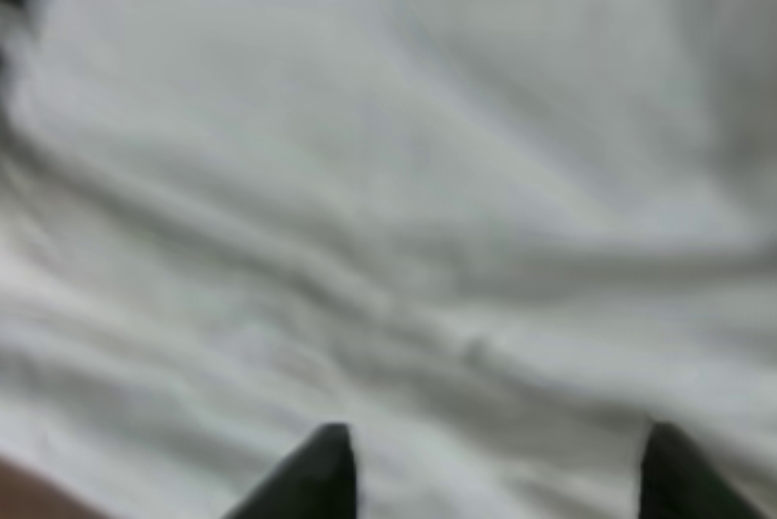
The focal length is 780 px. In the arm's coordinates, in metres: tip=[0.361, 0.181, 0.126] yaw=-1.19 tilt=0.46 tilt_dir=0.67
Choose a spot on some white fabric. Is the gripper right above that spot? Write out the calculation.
White fabric: pixel (594, 99)
Going straight down, the gripper lands at: (568, 323)
Offset right in the image ≈ 0.008 m
Offset up in the image ≈ 0.067 m
Image right, in the arm's axes = (cos(yaw), sin(yaw)) = (cos(-1.19), sin(-1.19)) = (0.372, -0.928)
Image up, in the arm's axes = (-sin(yaw), cos(yaw)) = (0.928, 0.372)
Move = offset right * image right + offset up * image up = 0.008 * (0.372, -0.928) + 0.067 * (0.928, 0.372) = (0.065, 0.018) m
Goal = tip + move = (0.361, 0.181) + (0.065, 0.018) = (0.426, 0.199) m
Length of the move = sqrt(0.065^2 + 0.018^2) = 0.067 m
Lined up (within 0.02 m)? 0.067 >= 0.02, so no
